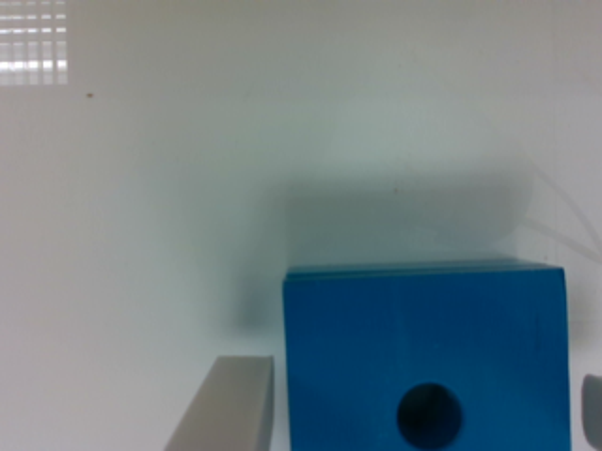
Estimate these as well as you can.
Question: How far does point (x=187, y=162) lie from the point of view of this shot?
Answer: 138.1 cm.

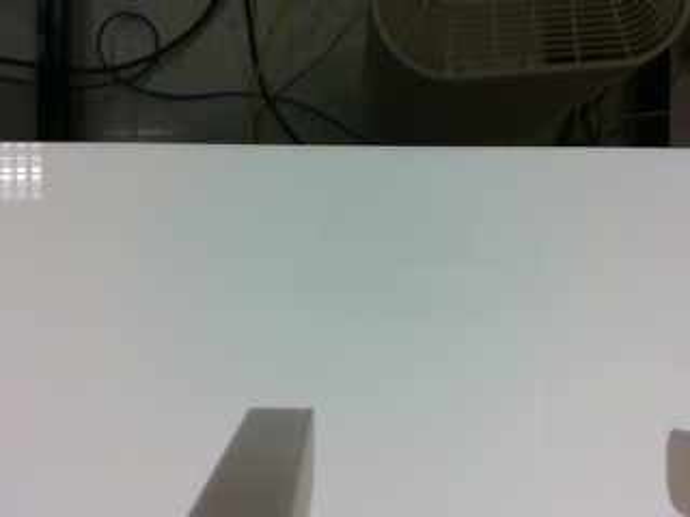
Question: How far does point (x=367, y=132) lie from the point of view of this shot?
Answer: 151.2 cm.

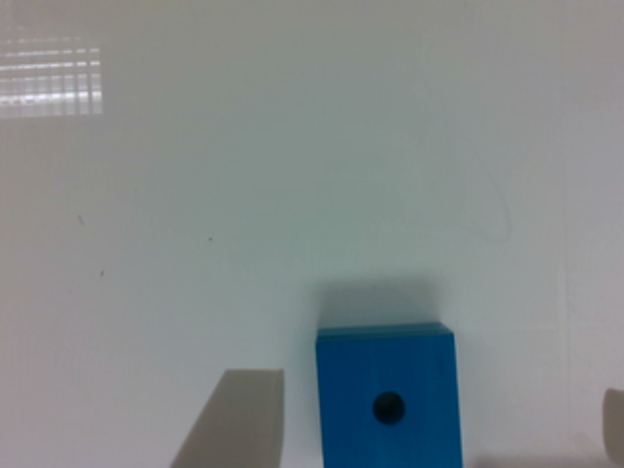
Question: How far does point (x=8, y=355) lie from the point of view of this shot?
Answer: 152.5 cm.

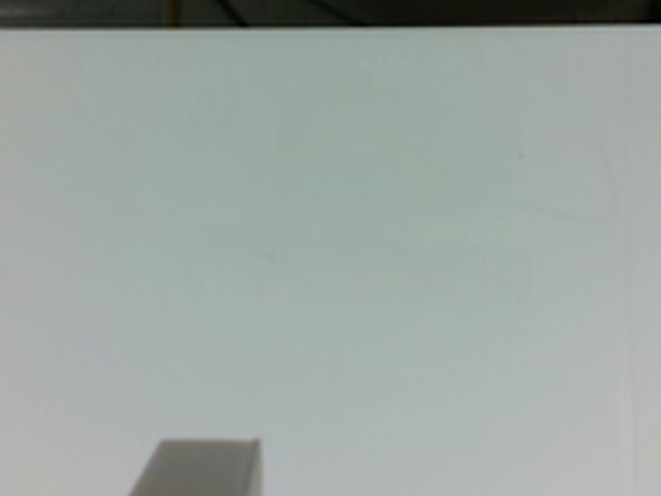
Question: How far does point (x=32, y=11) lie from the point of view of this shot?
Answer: 149.1 cm.

